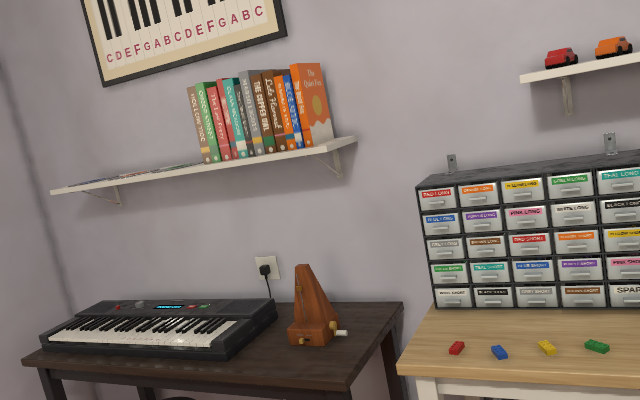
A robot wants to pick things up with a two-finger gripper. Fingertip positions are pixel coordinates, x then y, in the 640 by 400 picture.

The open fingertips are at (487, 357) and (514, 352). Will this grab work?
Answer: Yes

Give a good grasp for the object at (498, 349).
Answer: [[489, 355], [509, 351]]

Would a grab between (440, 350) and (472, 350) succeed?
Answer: Yes

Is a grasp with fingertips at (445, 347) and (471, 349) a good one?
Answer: Yes

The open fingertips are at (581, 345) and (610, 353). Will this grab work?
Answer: Yes

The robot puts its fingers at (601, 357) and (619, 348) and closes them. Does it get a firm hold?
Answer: No

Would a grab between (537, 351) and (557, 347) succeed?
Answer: Yes

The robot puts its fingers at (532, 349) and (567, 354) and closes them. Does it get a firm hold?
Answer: No

